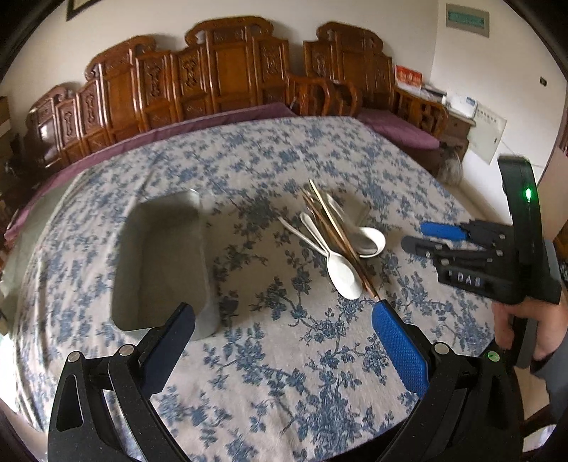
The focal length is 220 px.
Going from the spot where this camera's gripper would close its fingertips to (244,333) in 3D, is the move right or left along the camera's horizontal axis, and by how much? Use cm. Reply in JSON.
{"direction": "left", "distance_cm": 4.3}

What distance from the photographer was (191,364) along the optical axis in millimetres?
194

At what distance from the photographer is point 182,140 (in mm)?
558

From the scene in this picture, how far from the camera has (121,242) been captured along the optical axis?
234mm

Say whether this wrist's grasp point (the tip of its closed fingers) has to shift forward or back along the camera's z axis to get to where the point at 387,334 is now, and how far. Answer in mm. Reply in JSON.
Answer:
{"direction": "back", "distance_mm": 39}

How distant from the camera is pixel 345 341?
0.22 metres

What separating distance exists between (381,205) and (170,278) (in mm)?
363

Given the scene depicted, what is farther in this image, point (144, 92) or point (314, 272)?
point (144, 92)

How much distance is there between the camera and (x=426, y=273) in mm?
272

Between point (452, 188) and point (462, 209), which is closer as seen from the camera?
point (462, 209)

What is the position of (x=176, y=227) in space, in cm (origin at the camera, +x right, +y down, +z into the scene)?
(-17.0, -2.2, 31.5)

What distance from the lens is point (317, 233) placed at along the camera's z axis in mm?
307

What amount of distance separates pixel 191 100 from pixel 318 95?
2.422 feet

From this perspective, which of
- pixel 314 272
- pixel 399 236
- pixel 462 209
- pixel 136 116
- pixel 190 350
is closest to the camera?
pixel 190 350

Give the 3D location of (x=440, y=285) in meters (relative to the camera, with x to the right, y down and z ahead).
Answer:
(0.232, 0.065, 0.258)

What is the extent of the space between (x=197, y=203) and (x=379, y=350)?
0.32 meters

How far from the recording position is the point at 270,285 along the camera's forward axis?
0.26m

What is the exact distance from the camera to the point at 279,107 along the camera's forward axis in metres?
1.09

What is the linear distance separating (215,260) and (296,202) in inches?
6.57

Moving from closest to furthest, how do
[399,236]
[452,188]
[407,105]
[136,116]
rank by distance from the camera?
1. [399,236]
2. [136,116]
3. [407,105]
4. [452,188]

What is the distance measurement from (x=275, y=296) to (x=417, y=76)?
1.95m

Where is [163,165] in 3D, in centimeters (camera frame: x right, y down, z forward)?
(-30.2, -19.3, 46.6)

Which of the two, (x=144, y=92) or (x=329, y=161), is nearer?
(x=329, y=161)

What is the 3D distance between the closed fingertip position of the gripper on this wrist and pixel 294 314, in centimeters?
11.9

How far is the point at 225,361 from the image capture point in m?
0.20

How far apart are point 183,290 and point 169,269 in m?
0.04

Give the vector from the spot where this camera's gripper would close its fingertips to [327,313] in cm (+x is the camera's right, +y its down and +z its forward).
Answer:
(5.0, 4.8, 11.0)
